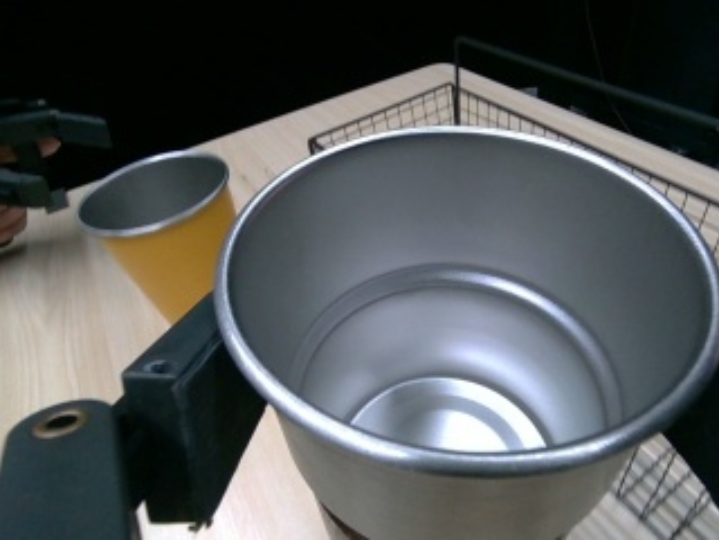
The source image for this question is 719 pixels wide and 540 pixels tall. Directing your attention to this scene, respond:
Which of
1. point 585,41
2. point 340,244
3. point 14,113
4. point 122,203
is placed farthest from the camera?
point 585,41

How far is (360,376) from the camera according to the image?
0.13 m

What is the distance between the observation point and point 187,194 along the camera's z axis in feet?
1.07

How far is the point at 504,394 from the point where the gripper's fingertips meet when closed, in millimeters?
36

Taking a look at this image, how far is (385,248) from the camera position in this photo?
115 millimetres

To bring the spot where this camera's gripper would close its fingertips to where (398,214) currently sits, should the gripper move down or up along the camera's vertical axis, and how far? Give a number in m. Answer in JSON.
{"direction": "up", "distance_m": 0.019}

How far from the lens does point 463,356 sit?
0.425ft

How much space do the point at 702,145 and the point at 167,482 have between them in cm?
176.1

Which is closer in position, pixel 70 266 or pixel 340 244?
pixel 340 244

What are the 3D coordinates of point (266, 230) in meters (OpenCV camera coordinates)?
(-0.016, -0.007, 0.089)

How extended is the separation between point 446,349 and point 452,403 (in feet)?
0.05

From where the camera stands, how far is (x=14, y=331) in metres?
0.40

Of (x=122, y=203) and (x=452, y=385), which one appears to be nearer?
(x=452, y=385)

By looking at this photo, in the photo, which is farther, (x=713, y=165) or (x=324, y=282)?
(x=713, y=165)

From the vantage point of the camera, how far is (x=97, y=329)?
0.38 meters

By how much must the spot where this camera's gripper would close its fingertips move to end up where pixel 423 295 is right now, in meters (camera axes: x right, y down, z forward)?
(-0.002, 0.000, 0.014)

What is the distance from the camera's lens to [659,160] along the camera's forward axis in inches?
16.58

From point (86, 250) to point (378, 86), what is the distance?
0.39m

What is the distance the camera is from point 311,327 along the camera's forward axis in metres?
0.11

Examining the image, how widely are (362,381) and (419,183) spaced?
0.177ft

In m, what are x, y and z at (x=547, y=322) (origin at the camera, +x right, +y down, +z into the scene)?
(0.044, 0.012, 0.112)

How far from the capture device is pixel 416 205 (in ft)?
0.36

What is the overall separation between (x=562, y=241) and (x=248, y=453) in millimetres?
236

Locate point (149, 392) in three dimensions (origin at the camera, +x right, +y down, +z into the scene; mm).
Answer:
(-27, 16, 65)

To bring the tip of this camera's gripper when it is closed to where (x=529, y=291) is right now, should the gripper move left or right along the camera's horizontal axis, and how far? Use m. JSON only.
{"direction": "right", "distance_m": 0.021}

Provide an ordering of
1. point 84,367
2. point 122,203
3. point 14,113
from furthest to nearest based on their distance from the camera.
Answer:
point 14,113, point 84,367, point 122,203

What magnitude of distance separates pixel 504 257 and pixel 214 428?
7.4 cm
